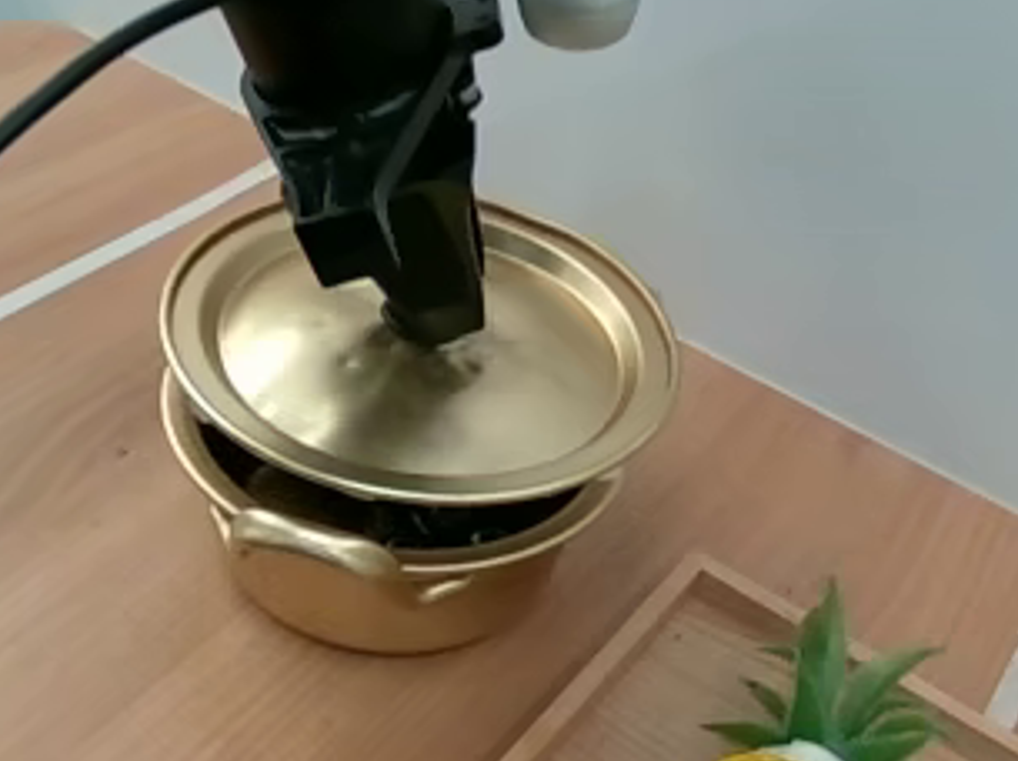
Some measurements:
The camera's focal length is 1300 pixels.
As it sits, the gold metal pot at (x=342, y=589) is 9.0 centimeters tall.
